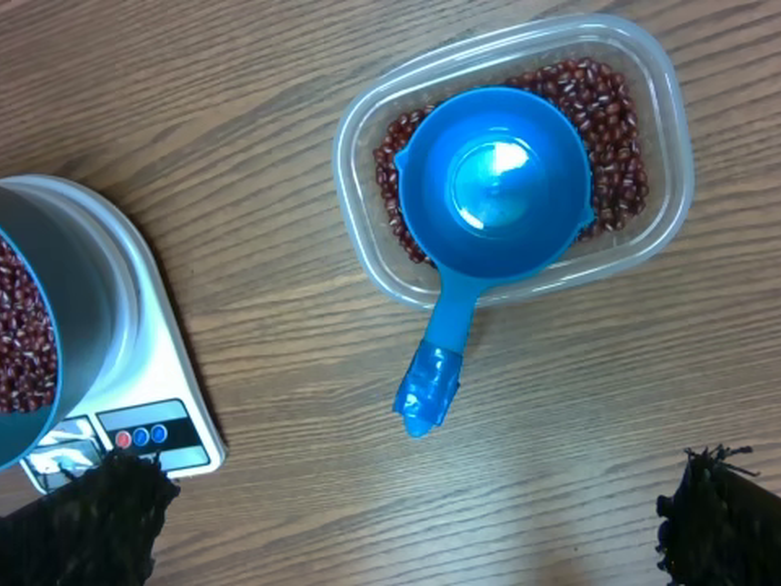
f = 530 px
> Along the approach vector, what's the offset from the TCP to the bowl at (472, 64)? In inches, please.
About 7.4 in.
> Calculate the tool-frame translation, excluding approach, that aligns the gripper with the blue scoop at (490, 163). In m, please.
0.032 m right and 0.020 m up.
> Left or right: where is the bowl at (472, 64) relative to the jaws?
Right.
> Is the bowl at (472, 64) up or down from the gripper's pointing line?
Up.
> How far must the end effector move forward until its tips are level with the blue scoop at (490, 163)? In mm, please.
About 192 mm.
